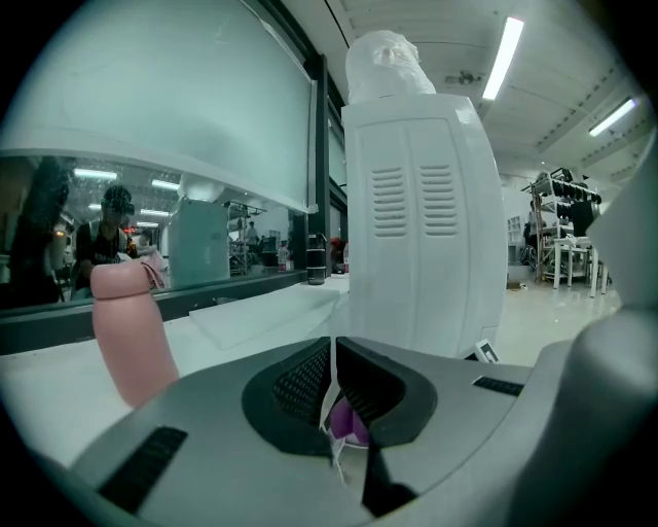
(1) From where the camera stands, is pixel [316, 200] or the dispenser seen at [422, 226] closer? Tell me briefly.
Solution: Looks like the dispenser seen at [422, 226].
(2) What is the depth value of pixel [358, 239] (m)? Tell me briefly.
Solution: Roughly 0.257 meters from the viewpoint.
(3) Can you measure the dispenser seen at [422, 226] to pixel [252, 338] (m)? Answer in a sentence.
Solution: My estimate is 0.330 meters.
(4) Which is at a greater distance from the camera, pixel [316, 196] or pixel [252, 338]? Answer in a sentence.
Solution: I'd go with pixel [316, 196].
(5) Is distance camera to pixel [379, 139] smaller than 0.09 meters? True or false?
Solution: False.
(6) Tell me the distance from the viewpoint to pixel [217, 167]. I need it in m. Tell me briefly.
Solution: About 0.390 meters from the camera.
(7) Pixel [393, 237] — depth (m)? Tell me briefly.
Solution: Close to 0.236 meters.
